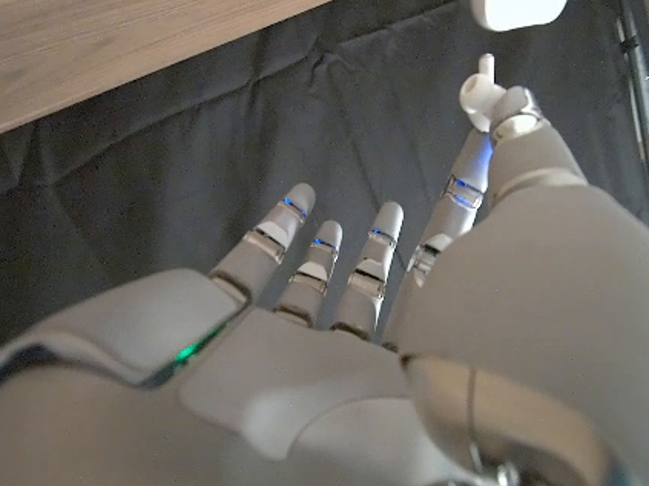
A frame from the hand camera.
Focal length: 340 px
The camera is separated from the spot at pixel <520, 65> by 0.650 m.
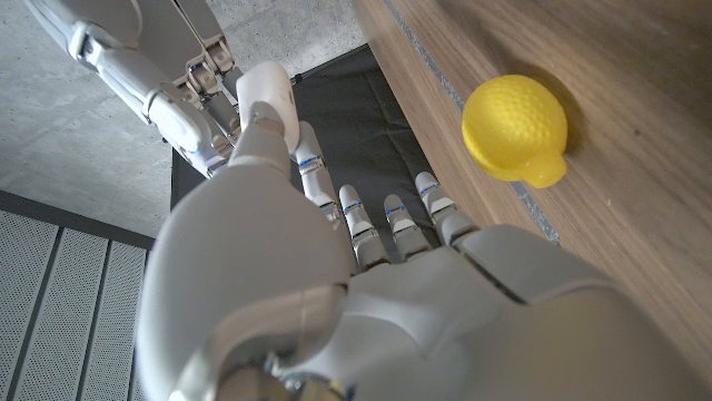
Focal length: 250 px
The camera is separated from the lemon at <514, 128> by 0.154 m.
